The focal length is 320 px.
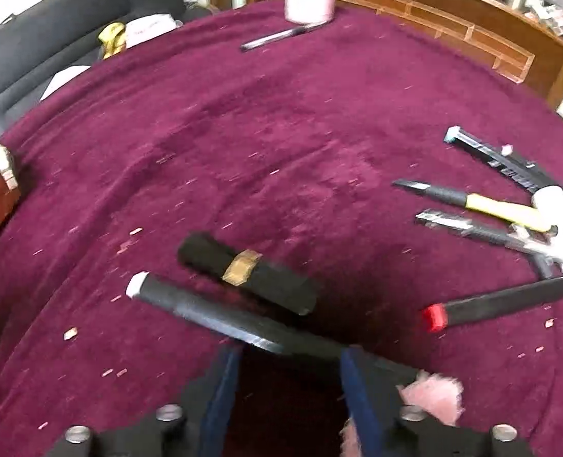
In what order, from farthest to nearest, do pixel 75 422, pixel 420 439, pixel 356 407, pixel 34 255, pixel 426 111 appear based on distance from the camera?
pixel 426 111 > pixel 34 255 > pixel 75 422 > pixel 356 407 > pixel 420 439

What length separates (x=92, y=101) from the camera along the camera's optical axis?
10.92 inches

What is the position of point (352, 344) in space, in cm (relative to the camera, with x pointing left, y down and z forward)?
(-3.4, 5.4, 13.9)

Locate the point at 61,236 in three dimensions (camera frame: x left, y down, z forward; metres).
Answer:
(0.148, 0.000, 0.175)

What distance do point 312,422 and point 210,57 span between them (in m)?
0.36

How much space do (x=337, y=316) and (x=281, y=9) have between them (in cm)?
49.1

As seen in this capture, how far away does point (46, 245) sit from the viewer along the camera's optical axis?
17.1 cm

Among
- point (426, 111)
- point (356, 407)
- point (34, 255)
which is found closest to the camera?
point (356, 407)

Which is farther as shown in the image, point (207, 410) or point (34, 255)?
point (34, 255)

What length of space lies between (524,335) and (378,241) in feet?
0.36

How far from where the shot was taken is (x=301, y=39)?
34.7 centimetres

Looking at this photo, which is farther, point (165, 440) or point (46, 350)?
point (46, 350)

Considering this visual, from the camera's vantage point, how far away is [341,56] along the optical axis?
320 millimetres

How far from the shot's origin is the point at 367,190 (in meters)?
0.20

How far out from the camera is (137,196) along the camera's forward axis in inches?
7.61

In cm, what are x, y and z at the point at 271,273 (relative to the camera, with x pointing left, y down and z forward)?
(0.5, 2.0, 14.3)

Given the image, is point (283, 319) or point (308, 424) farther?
point (283, 319)

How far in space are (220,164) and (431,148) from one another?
163 mm

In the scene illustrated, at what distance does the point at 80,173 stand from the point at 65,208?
35 millimetres

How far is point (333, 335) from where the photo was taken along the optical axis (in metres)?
0.14

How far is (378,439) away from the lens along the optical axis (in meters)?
0.06

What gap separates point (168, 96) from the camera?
26.6 centimetres

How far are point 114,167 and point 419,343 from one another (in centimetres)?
23.4
